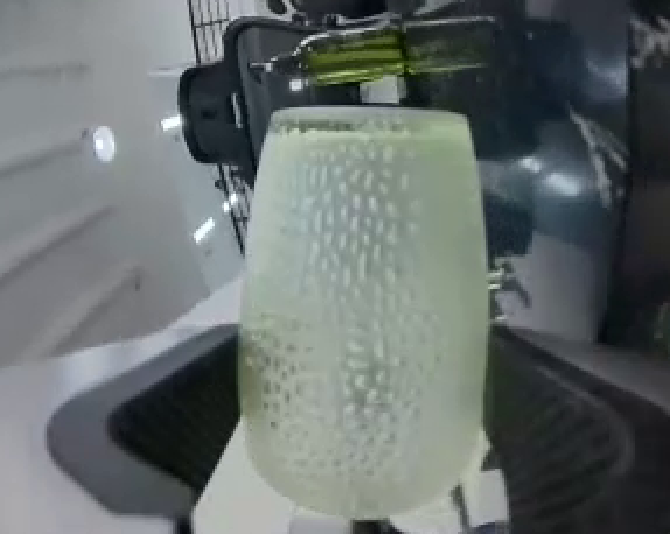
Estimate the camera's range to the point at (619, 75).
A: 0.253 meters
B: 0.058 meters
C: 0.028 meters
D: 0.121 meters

B

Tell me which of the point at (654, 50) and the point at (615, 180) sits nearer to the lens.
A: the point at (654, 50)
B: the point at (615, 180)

A

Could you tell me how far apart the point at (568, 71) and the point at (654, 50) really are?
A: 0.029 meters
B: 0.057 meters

A

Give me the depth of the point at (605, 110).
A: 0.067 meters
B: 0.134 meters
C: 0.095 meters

A

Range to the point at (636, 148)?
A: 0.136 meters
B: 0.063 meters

B

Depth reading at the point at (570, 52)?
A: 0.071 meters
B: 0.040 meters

A

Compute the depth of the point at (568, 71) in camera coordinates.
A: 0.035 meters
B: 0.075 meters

B

